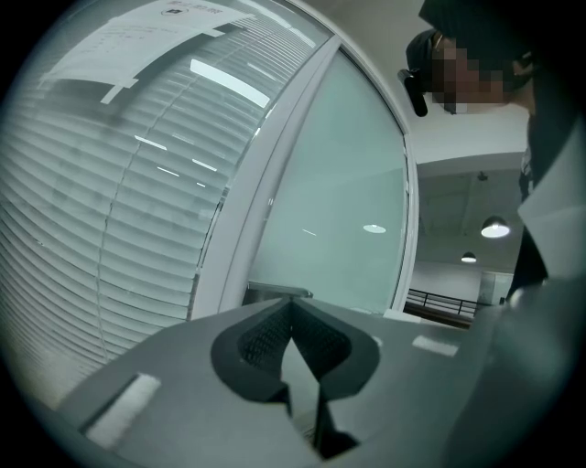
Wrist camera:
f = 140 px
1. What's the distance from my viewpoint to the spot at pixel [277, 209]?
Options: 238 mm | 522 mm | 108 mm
238 mm
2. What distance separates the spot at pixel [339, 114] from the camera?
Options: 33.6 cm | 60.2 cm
33.6 cm
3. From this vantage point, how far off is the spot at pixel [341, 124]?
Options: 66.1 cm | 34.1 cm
34.1 cm
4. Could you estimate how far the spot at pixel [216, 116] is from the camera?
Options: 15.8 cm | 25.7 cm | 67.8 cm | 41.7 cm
15.8 cm
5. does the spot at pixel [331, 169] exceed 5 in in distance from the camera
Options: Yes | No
Yes
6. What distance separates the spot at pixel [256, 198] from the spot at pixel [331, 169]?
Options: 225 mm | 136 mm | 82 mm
225 mm
